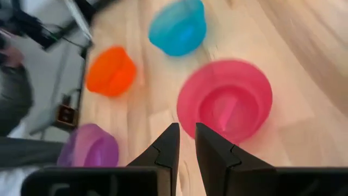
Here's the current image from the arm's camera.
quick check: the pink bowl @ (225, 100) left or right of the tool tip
Right.
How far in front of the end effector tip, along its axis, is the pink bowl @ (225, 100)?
5.7 in.
